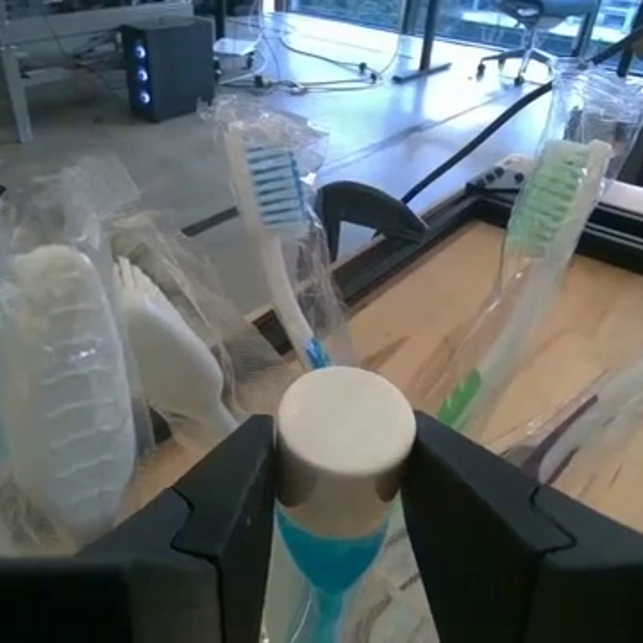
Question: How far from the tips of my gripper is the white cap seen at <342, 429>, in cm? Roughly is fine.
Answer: 2 centimeters

